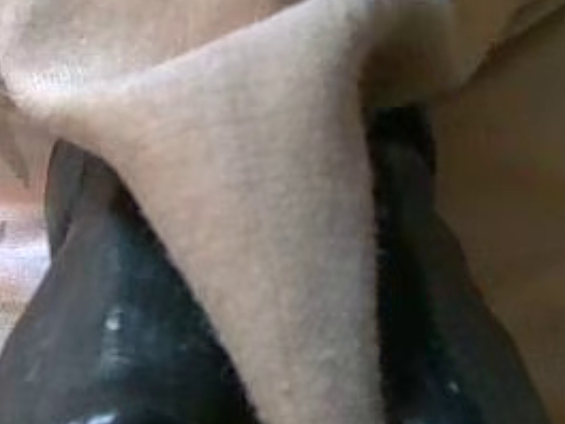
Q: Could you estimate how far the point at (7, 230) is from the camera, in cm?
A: approximately 9.7 cm
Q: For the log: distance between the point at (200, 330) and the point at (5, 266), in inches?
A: approximately 1.9 in
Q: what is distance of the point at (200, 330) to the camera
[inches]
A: approximately 2.2 in
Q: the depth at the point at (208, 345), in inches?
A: approximately 2.2 in
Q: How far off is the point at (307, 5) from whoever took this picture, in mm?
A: approximately 59 mm
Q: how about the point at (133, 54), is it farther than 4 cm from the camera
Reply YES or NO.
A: YES
